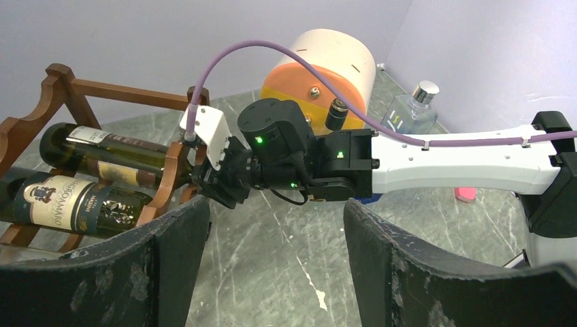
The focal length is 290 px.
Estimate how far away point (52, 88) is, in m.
0.412
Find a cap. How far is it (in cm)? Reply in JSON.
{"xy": [425, 91], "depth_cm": 44.4}
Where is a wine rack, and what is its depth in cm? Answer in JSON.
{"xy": [64, 90], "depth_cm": 42.9}
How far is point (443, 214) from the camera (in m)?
0.690
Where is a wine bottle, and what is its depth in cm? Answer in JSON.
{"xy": [85, 150], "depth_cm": 44.0}
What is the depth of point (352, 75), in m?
0.557
